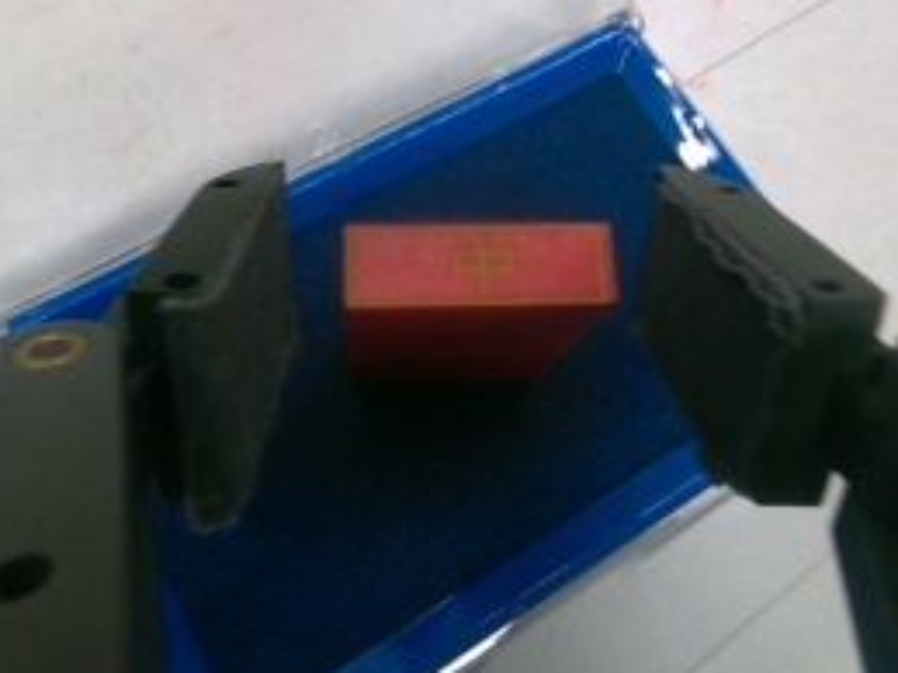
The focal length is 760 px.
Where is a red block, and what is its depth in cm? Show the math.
Position in the image: (480, 296)
Edges: (344, 301), (615, 301)
Size in pixels = 615 − 344 = 271 px
True size ≈ 3.2 cm
Depth = focal length × true size ÷ size in pixels = 760 × 3.2 ÷ 271 = 9.0 cm
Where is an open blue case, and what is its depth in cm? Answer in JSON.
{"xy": [410, 574], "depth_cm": 11.8}
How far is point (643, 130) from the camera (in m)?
0.146
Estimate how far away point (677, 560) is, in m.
0.135
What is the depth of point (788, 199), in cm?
15.9
